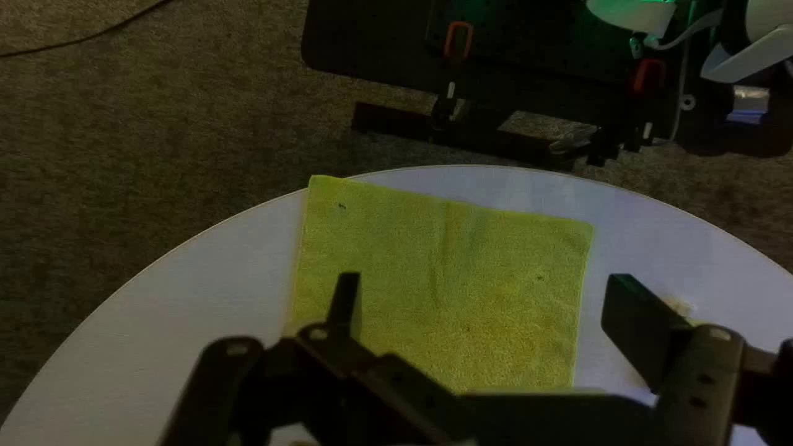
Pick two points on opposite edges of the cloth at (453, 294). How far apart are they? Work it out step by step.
Physical span ≈ 35.9 cm
Endpoints: (297, 267), (577, 317)
Apparent span = √((577 − 297)² + (317 − 267)²) = 284 px
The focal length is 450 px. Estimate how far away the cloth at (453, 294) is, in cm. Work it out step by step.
Depth = focal length × physical span ÷ apparent span = 450 × 35.9 ÷ 284 = 56.9 cm
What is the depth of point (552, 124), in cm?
135.0
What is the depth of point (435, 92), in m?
0.569
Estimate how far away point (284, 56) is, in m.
1.333
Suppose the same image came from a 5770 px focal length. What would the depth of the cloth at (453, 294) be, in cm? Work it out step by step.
Depth = focal length × physical span ÷ apparent span = 5770 × 35.9 ÷ 284 = 729.4 cm
